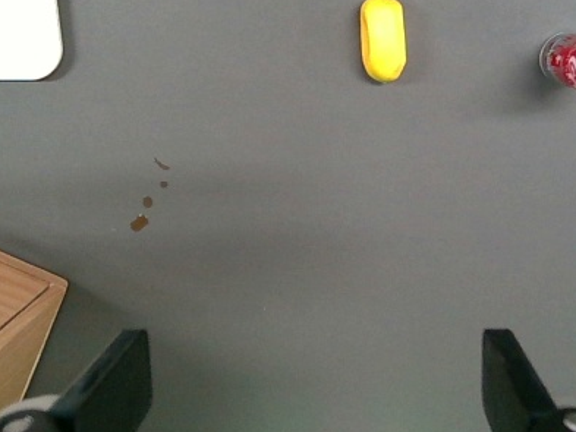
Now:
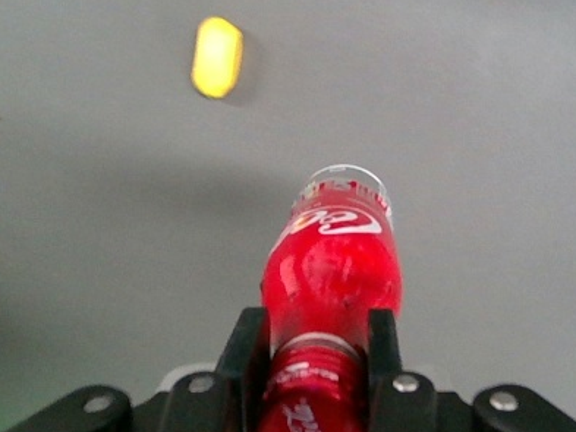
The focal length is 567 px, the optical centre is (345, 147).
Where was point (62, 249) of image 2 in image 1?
[266, 281]
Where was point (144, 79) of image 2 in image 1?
[307, 84]
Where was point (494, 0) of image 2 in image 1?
out of view
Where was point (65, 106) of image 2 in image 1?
[231, 135]
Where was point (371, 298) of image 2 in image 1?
moved
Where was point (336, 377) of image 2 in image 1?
moved
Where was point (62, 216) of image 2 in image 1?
[257, 248]
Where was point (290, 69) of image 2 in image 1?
[459, 28]
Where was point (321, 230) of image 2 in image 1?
moved
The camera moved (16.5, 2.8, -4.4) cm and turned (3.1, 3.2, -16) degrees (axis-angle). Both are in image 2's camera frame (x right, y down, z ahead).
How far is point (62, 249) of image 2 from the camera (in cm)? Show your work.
Same point in image 1: (266, 281)
Lens distortion: small
Corrected for the turn = (266, 281) rotated by (-3.1, -3.2, 16) degrees = (193, 283)
Parallax in x = 193 - 62 = 131 px
Pixels from centre = 193 - 345 = -152 px
Depth = (focal length * move right - pixels from centre * move ahead) / parallax = (567 * 16.5 - (-152) * (-4.4)) / 131 = (9355.5 - 668.8) / 131 = 8686.7 / 131 = 66.3 cm
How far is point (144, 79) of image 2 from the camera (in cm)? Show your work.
Same point in image 1: (307, 84)
Lens distortion: small
Corrected for the turn = (307, 84) rotated by (-3.1, -3.2, 16) degrees = (290, 102)
Parallax in x = 290 - 144 = 146 px
Pixels from centre = 290 - 345 = -55 px
Depth = (focal length * move right - pixels from centre * move ahead) / parallax = (567 * 16.5 - (-55) * (-4.4)) / 146 = (9355.5 - 242) / 146 = 9113.5 / 146 = 62.4 cm
